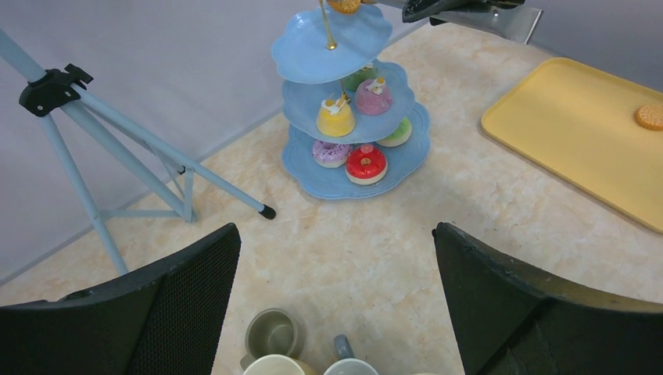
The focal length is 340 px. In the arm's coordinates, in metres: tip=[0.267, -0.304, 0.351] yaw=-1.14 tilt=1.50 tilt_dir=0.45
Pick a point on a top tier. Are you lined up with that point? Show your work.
Top tier: at (311, 66)
Going straight down, the gripper lands at: (392, 358)
Offset right in the image ≈ -0.057 m
Offset up in the image ≈ 0.299 m
Image right, in the arm's axes = (cos(yaw), sin(yaw)) = (cos(-1.14), sin(-1.14)) = (0.418, -0.909)
Image up, in the arm's axes = (-sin(yaw), cos(yaw)) = (0.909, 0.418)
Move = offset right · image right + offset up · image up = -0.057 · (0.418, -0.909) + 0.299 · (0.909, 0.418) = (0.248, 0.177) m
New position = tip + move = (0.267, -0.304) + (0.248, 0.177) = (0.515, -0.127) m
Length of the move = √(0.248² + 0.177²) = 0.305 m
Lined up (within 0.02 m)? 0.305 ≥ 0.02, so no
